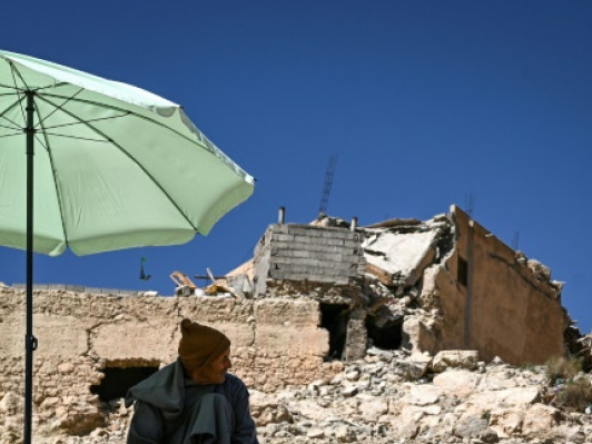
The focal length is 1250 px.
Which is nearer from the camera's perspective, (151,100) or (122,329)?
(151,100)

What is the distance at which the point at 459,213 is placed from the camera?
24228 millimetres

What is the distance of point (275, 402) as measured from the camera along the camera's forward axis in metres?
18.2

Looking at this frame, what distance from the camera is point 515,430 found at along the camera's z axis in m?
15.6

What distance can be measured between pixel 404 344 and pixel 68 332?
5.70m

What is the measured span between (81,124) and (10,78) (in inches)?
25.0

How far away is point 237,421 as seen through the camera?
19.8 ft

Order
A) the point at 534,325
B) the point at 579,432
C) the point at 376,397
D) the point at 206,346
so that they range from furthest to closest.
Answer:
1. the point at 534,325
2. the point at 376,397
3. the point at 579,432
4. the point at 206,346

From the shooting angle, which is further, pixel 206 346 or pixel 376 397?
pixel 376 397

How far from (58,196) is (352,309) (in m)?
13.7

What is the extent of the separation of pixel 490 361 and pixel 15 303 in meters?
9.27

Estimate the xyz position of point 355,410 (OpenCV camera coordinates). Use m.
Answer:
(0.85, 2.68, 17.83)

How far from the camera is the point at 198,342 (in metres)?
5.94

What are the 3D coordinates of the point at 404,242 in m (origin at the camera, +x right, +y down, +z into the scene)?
(2.09, 0.39, 24.01)

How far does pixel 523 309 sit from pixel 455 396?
9020mm

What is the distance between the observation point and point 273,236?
22013 millimetres

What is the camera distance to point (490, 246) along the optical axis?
2510 cm

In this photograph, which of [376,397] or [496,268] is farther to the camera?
[496,268]

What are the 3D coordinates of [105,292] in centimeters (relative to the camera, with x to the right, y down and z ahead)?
(-320, 118, 2101)

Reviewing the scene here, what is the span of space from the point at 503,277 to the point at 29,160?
19224 mm

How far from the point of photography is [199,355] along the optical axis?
5.97 metres

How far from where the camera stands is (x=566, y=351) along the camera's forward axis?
27.8 metres

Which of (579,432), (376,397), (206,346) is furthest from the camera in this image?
(376,397)
